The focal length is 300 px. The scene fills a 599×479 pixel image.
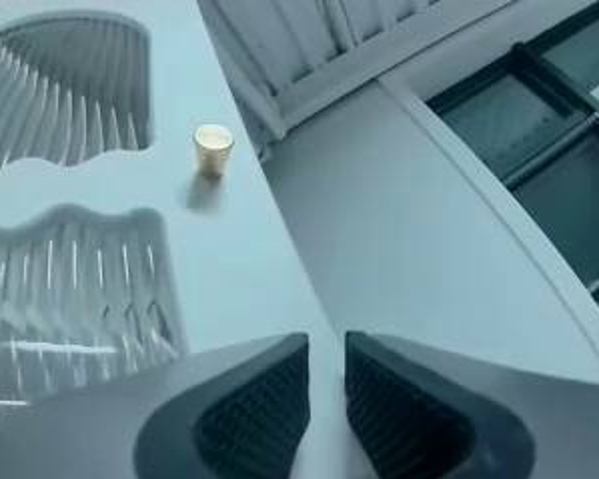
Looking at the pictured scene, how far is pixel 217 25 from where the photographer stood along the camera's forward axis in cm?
114.3

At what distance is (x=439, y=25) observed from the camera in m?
1.341

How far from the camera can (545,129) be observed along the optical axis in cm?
144.7

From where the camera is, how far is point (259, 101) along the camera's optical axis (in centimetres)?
114.6

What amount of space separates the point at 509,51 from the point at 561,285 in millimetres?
1618

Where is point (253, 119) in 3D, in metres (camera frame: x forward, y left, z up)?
(1.359, 0.226, 0.567)

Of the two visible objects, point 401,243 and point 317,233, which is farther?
point 317,233

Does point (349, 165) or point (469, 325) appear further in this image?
point (349, 165)

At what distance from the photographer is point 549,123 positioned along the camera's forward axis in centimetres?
144.2

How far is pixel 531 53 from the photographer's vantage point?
55.21 inches

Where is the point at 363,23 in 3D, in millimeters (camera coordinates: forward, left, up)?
(1364, -341, 1169)

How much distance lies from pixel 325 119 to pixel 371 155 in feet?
1.207

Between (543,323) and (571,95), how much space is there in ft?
4.645

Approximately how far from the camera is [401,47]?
139.0 centimetres

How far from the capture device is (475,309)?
3.335 feet

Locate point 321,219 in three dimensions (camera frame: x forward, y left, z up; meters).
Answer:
(1.377, -0.100, 0.090)

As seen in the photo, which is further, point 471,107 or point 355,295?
point 471,107

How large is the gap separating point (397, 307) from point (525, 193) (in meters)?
0.954

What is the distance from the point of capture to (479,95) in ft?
5.469

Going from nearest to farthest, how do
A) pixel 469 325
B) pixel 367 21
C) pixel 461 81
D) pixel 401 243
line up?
1. pixel 469 325
2. pixel 401 243
3. pixel 367 21
4. pixel 461 81

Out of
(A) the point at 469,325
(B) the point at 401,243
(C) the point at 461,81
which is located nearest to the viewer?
(A) the point at 469,325

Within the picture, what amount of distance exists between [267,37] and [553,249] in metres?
1.588

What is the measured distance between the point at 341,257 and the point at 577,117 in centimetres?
159.2
